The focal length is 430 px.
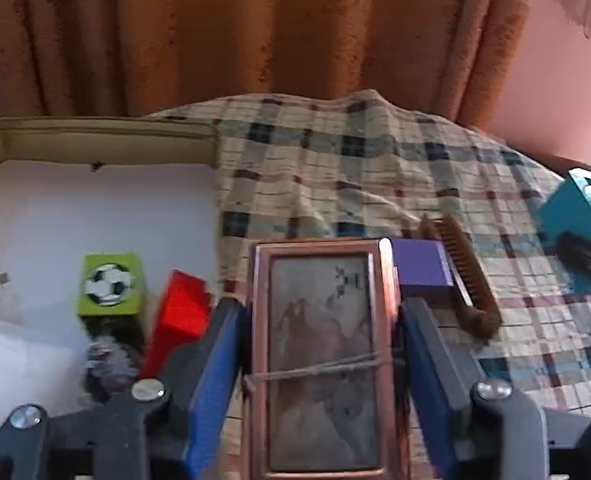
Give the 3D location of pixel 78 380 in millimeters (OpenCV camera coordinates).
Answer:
(-101, 67, 173)

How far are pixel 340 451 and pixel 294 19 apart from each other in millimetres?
618

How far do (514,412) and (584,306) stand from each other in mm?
249

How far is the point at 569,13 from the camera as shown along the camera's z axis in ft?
2.104

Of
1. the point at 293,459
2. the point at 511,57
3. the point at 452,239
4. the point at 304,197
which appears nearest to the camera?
the point at 293,459

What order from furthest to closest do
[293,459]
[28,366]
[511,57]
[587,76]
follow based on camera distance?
[587,76]
[511,57]
[28,366]
[293,459]

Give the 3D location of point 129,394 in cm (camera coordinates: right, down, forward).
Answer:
(-3.4, 3.2, 7.9)

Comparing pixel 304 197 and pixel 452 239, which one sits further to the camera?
pixel 304 197

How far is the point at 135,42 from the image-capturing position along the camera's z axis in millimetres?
551

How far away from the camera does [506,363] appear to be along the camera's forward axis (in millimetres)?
227

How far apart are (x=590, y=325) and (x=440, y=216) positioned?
0.467 feet

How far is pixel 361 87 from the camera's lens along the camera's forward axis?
70.4cm

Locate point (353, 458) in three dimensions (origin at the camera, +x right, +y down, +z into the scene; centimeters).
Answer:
(1.3, 5.4, 9.4)

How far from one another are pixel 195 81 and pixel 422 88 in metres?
0.370

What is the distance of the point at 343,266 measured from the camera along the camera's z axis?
0.400 ft

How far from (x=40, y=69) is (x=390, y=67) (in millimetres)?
592

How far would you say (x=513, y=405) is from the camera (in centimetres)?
7.0

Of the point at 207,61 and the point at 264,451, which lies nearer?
the point at 264,451

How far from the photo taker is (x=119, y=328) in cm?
19.3

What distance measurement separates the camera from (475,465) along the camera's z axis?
0.065 metres

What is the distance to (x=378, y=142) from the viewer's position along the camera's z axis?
0.363 meters

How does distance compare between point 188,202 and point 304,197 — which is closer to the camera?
point 188,202

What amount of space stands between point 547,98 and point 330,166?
737mm
